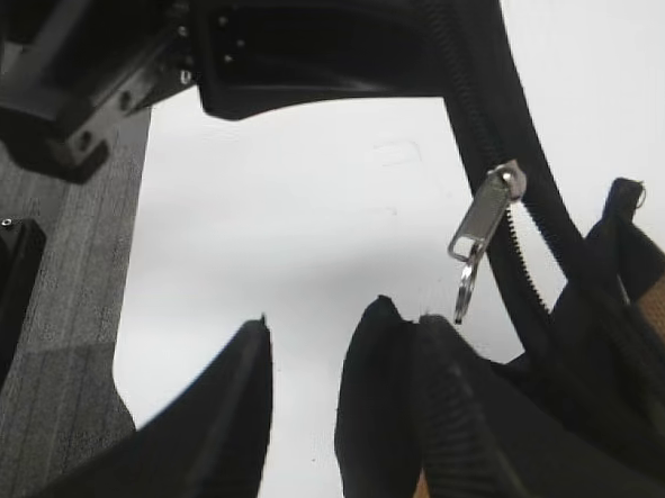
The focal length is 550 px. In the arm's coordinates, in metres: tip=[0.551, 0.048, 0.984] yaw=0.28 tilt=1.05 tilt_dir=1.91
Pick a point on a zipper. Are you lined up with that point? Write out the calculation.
Zipper: at (482, 225)
Going straight down, the gripper lands at: (369, 493)
Error right in the picture ≈ 0.037 m
Error up in the picture ≈ 0.038 m
Picture right, in the arm's axes = (cos(yaw), sin(yaw)) = (cos(0.28), sin(0.28)) = (0.961, 0.276)
Picture up, in the arm's axes = (-sin(yaw), cos(yaw)) = (-0.276, 0.961)
Move = error right * picture right + error up * picture up = 0.037 * (0.961, 0.276) + 0.038 * (-0.276, 0.961) = (0.025, 0.047) m
New position = tip + move = (0.551, 0.048) + (0.025, 0.047) = (0.576, 0.095) m
Length of the move = sqrt(0.025^2 + 0.047^2) = 0.053 m
Lined up (within 0.02 m)? 0.053 >= 0.02, so no
